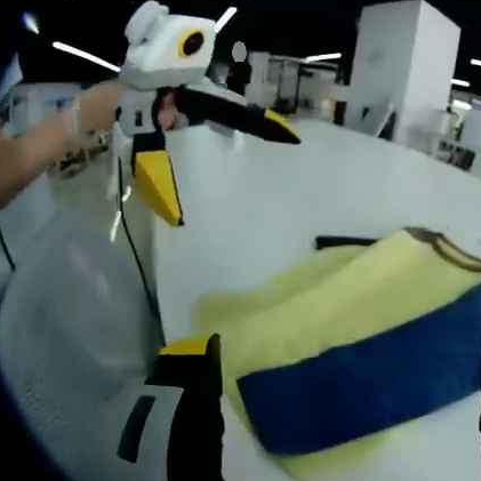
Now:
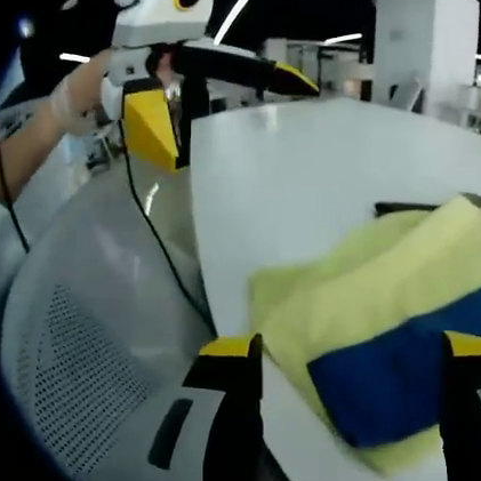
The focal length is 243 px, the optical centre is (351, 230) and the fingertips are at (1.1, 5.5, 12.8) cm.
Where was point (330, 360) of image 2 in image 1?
[259, 379]
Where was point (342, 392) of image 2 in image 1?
[265, 407]
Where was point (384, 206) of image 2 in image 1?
[325, 239]
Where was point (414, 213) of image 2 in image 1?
[352, 247]
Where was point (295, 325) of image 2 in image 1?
[229, 345]
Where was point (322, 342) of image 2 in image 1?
[252, 362]
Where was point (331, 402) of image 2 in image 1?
[256, 415]
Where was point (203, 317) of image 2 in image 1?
[158, 331]
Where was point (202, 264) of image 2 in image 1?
[157, 284]
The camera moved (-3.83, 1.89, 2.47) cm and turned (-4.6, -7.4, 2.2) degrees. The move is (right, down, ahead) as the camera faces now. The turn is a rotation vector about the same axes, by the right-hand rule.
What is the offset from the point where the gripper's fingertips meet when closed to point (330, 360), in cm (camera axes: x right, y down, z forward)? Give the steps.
Match in image 1: (259, 379)
Lens distortion: too large to triangulate
Estimated depth ≈ 17.2 cm
Right of the camera ≈ -1.6 cm
Down from the camera ≈ 10.3 cm
From the fingertips = (right, down, depth) - fingertips = (-1.6, 10.3, 17.2) - (1.1, 5.5, 12.8) = (-2.7, 4.8, 4.4) cm
Would closing now pinch that exact spot? no
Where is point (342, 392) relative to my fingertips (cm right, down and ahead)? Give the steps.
Match in image 1: (265, 407)
Lens distortion: too large to triangulate
Estimated depth ≈ 15.0 cm
Right of the camera ≈ -0.7 cm
Down from the camera ≈ 11.9 cm
From the fingertips = (right, down, depth) - fingertips = (-0.7, 11.9, 15.0) - (1.1, 5.5, 12.8) = (-1.8, 6.4, 2.2) cm
Would closing now pinch that exact spot? no
